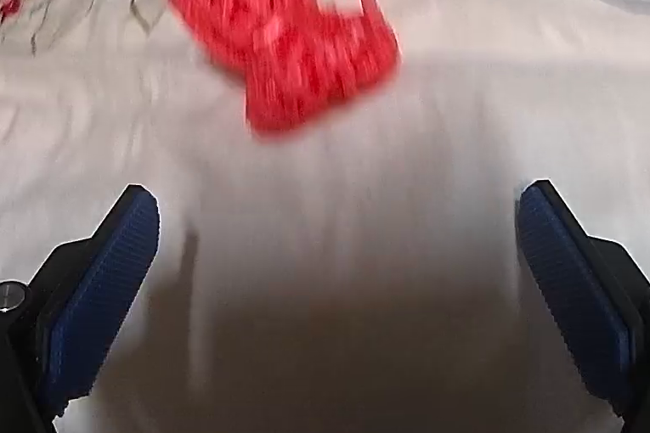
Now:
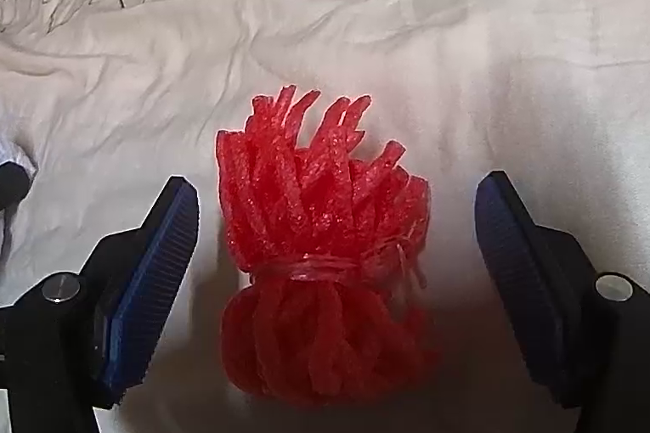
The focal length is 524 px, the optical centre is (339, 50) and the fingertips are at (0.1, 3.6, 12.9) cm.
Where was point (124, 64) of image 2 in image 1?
[33, 115]
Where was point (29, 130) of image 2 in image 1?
out of view
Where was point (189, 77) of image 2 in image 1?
[94, 140]
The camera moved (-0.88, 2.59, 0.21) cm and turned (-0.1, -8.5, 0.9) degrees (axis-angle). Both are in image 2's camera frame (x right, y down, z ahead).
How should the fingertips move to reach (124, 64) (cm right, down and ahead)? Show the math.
Same point in image 1: (33, 115)
Lens distortion: too large to triangulate
Depth: about 23.3 cm
Right of the camera: about -10.2 cm
Down from the camera: about 0.7 cm
From the fingertips = (right, down, depth) - fingertips = (-10.2, 0.7, 23.3) - (0.1, 3.6, 12.9) = (-10.3, -2.9, 10.4) cm
Between the fingers? no
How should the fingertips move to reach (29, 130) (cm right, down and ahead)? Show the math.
Same point in image 1: out of view, so can't triangulate
Depth: about 24.5 cm
Right of the camera: about -16.8 cm
Down from the camera: about 4.3 cm
From the fingertips = (right, down, depth) - fingertips = (-16.8, 4.3, 24.5) - (0.1, 3.6, 12.9) = (-16.9, 0.7, 11.6) cm
Between the fingers? no
